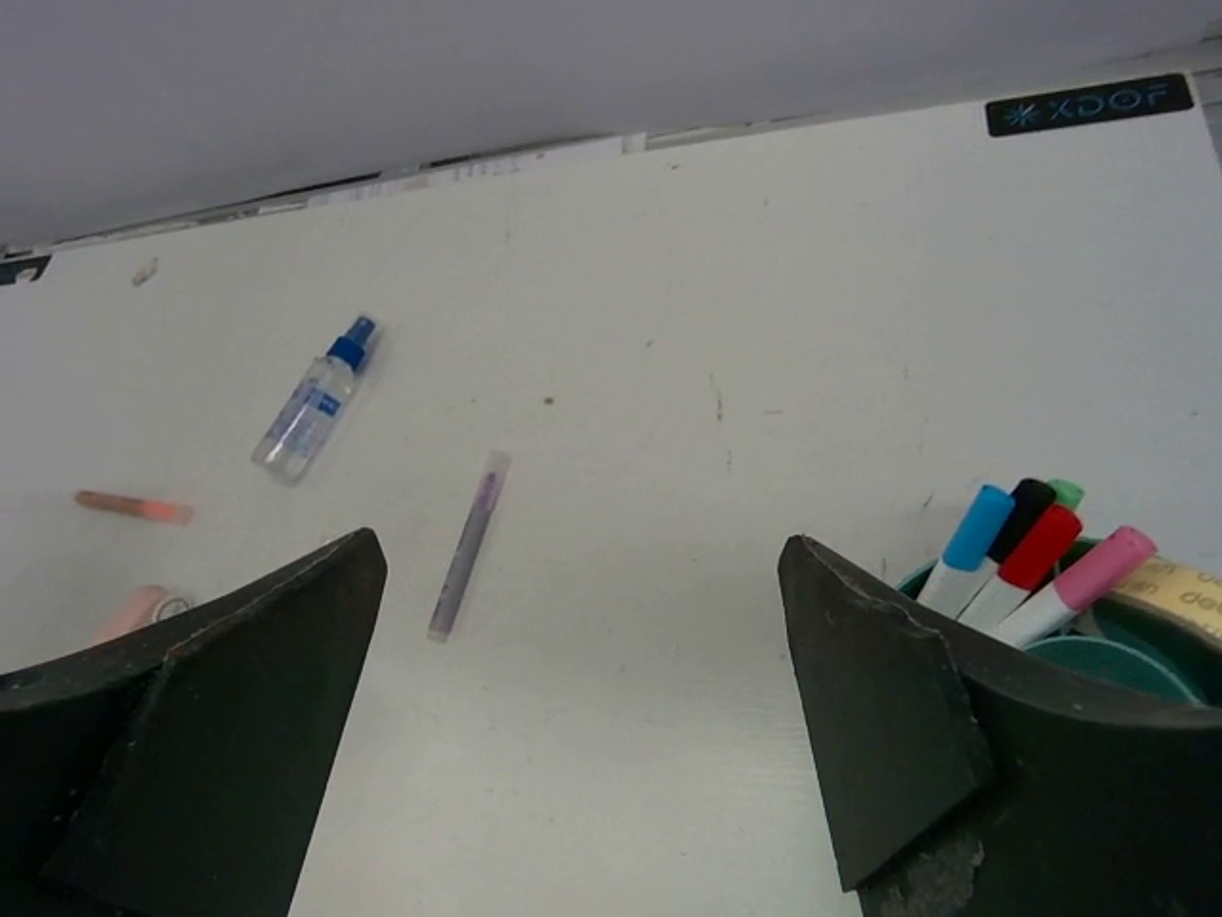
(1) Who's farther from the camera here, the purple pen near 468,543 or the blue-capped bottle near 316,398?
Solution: blue-capped bottle
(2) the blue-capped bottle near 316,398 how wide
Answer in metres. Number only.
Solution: 0.037
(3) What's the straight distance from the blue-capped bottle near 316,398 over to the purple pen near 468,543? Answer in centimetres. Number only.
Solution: 17.2
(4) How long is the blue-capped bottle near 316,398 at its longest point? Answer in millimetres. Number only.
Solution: 128
